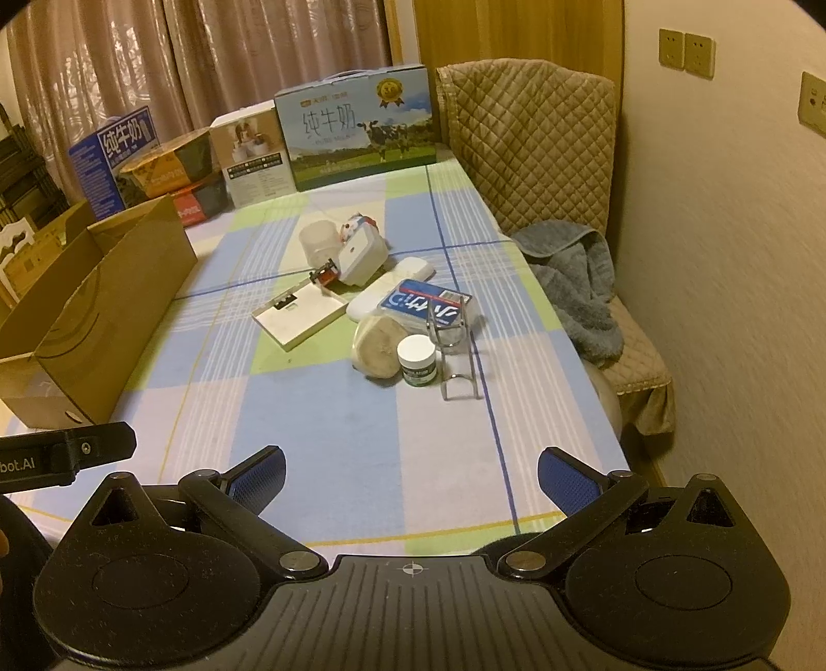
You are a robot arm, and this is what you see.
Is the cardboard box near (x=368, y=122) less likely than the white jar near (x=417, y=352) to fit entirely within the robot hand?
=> Yes.
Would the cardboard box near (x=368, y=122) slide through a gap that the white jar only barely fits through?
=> No.
